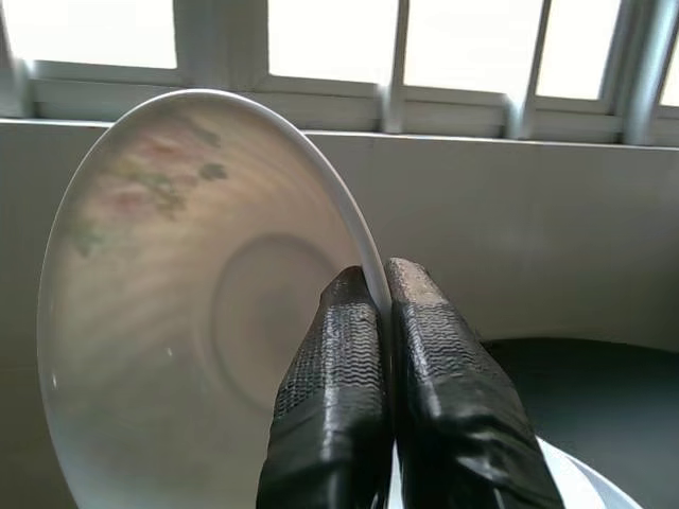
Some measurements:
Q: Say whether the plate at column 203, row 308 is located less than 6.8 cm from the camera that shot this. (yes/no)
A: no
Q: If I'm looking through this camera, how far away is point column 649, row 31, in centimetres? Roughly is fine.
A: 58
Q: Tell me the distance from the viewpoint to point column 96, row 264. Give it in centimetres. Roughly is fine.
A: 16
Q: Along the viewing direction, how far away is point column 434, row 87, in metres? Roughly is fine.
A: 0.54
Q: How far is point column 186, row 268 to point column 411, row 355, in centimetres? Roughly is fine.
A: 12
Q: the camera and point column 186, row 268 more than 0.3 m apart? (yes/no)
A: no
